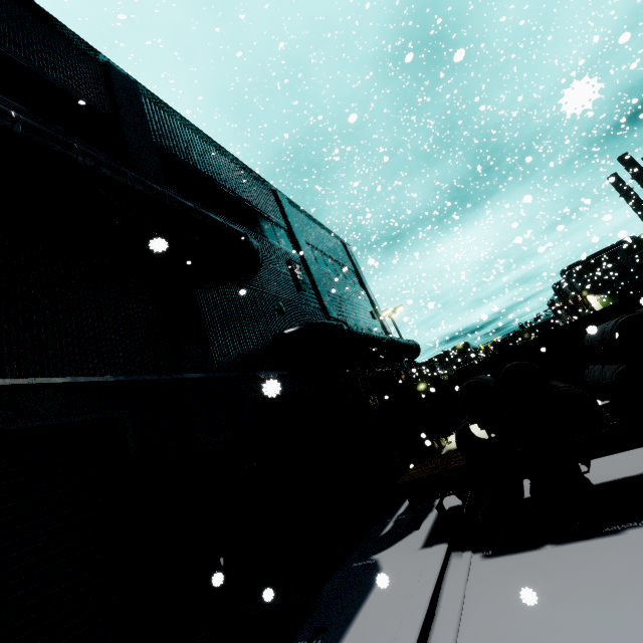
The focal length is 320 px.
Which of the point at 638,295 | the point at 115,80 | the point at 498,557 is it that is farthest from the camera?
the point at 638,295

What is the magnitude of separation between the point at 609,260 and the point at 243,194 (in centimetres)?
7645

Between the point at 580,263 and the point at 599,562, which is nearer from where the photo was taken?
the point at 599,562

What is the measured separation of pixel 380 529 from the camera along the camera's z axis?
9336mm

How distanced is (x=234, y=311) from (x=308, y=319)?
4120 millimetres

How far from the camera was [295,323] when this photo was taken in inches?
454

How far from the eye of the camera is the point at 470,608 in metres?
5.00

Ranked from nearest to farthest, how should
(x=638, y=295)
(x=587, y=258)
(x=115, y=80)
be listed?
(x=115, y=80) < (x=638, y=295) < (x=587, y=258)

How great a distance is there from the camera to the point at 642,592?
13.3ft

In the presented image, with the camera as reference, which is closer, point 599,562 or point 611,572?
point 611,572

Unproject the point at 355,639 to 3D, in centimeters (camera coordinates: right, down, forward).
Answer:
(52, 489, 495)

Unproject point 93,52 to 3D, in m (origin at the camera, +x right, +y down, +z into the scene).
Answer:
(-6.49, -7.67, 9.17)

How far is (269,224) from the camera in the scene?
14.3 meters

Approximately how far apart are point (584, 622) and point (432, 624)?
79.1 inches

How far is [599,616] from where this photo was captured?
3951mm

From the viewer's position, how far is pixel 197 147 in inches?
470

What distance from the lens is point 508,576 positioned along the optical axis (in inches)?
213

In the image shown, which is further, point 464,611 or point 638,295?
point 638,295

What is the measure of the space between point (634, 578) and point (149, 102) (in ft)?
52.1

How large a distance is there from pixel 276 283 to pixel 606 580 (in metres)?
10.5

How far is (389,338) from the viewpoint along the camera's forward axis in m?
15.1

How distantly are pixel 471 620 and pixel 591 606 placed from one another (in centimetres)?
158

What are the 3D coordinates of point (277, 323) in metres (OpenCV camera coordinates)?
(-1.43, 0.05, 10.52)
